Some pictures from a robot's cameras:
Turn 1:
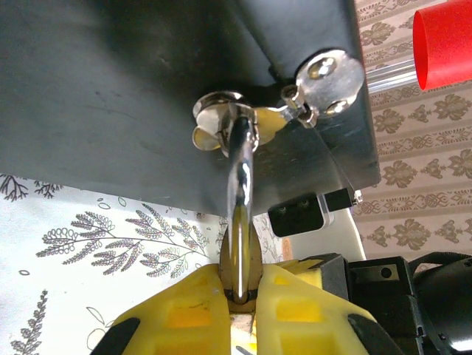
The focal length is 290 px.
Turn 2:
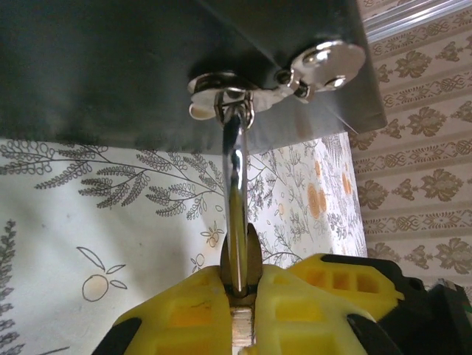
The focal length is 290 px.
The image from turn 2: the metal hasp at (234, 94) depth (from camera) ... 6 cm.
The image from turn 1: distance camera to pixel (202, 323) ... 7 cm.
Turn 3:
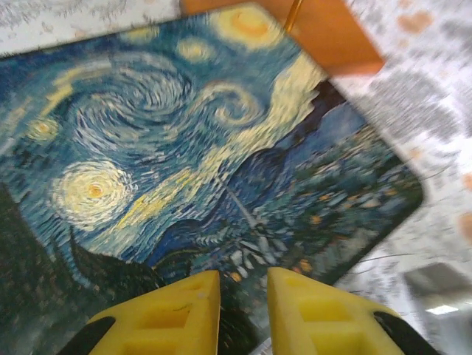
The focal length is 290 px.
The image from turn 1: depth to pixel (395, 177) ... 68 cm.
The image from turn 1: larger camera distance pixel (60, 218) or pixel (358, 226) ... Pixel (358, 226).
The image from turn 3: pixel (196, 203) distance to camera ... 13 cm.
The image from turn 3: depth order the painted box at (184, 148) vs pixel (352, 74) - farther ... Pixel (352, 74).
